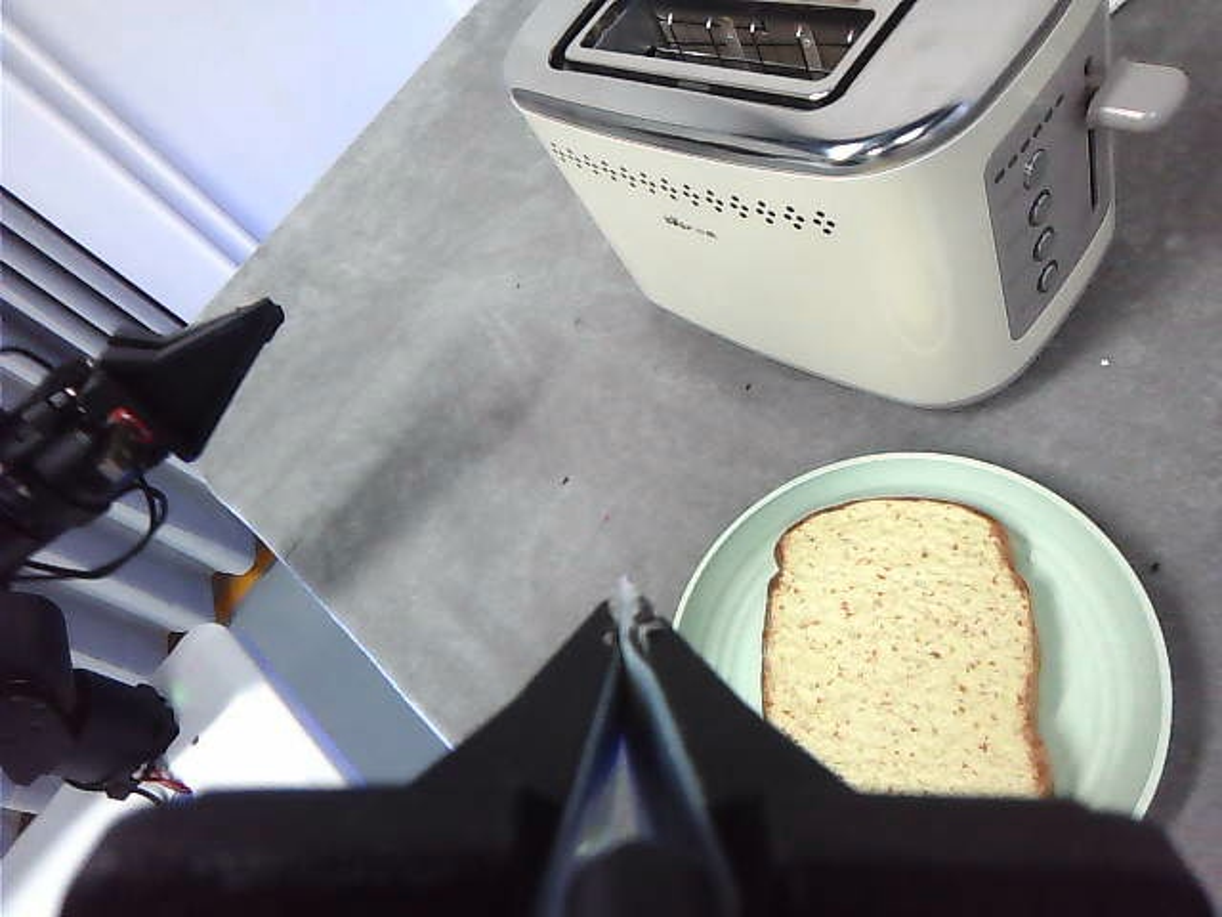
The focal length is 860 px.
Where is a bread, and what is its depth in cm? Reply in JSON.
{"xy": [902, 654], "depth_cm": 36.0}
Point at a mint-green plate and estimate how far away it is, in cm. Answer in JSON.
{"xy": [1104, 673], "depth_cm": 33.9}
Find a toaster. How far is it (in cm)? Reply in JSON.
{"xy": [860, 186], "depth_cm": 30.1}
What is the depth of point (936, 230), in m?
0.31
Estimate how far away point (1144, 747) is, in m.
0.31
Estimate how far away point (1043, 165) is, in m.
0.33
